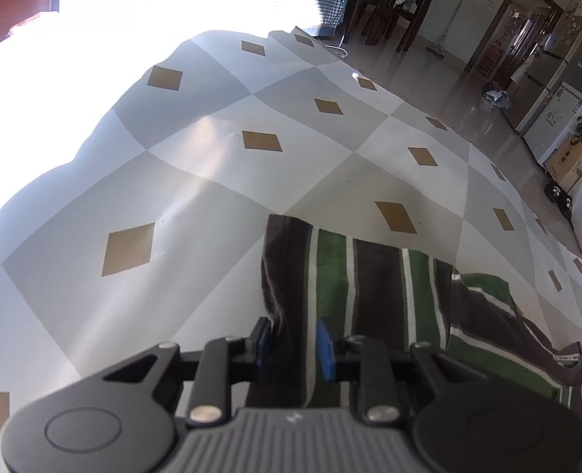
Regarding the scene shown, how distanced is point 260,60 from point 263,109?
0.130m

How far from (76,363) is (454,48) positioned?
481.1cm

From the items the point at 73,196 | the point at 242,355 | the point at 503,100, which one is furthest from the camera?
the point at 503,100

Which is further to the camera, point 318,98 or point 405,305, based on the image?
point 318,98

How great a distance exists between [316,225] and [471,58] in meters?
4.682

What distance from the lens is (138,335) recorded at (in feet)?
0.531

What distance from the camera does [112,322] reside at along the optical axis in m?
0.166

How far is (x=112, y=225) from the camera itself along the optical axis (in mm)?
218

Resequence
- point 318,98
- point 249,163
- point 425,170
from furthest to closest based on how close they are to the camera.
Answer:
point 318,98, point 425,170, point 249,163

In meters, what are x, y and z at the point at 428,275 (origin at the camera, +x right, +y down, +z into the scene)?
(0.115, 0.032, 0.230)

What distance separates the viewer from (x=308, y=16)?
119.9cm

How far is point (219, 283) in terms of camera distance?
0.192m

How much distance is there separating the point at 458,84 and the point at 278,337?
3.224 m

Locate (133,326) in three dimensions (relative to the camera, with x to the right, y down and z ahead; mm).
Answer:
(-100, 55, 166)

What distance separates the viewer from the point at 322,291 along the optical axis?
195mm

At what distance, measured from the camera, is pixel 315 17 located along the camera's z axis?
127.7cm

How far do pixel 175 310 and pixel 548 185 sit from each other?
83.28 inches

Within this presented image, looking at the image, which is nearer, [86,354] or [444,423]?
[444,423]

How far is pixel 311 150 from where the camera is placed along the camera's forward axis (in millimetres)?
343

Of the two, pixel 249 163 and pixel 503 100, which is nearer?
pixel 249 163

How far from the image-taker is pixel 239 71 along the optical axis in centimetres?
39.9

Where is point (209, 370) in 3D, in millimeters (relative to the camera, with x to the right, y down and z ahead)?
(-24, 39, 80)

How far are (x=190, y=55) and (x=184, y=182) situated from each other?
0.246 meters
